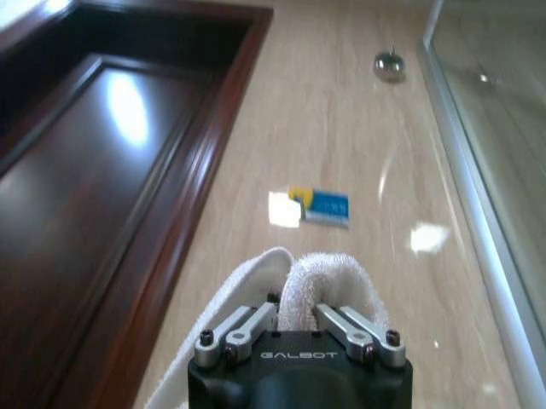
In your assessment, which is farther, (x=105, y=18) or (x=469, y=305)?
(x=105, y=18)

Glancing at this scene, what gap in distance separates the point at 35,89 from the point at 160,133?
0.488m

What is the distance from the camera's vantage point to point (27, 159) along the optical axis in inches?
32.57

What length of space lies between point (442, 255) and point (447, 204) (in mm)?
107

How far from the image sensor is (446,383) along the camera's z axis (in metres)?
0.394

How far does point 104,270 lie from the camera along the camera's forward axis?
1.890 ft

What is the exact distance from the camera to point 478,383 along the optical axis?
0.394 metres

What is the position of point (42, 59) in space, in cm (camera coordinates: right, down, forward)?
(-81.5, -39.2, 97.5)

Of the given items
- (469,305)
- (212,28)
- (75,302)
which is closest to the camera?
(469,305)

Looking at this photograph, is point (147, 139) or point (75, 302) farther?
point (147, 139)

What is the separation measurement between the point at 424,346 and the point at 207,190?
0.442 metres

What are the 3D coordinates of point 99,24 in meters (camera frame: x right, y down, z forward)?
(-0.732, -0.578, 1.161)

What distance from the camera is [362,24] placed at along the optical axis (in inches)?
41.46

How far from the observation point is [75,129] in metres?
0.890

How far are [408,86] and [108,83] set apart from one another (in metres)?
1.071

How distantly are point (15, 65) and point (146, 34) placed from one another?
17.14 inches

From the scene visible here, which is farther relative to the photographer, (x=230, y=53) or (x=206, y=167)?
(x=230, y=53)

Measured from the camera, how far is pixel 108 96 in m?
1.013

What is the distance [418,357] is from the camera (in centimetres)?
41.0

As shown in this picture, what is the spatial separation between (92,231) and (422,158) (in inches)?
29.69

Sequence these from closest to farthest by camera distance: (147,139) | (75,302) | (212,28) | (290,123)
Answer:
(75,302)
(290,123)
(147,139)
(212,28)

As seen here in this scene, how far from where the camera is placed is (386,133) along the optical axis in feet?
2.280

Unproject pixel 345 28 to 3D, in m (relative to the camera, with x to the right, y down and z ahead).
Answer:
(0.266, -0.500, 1.028)
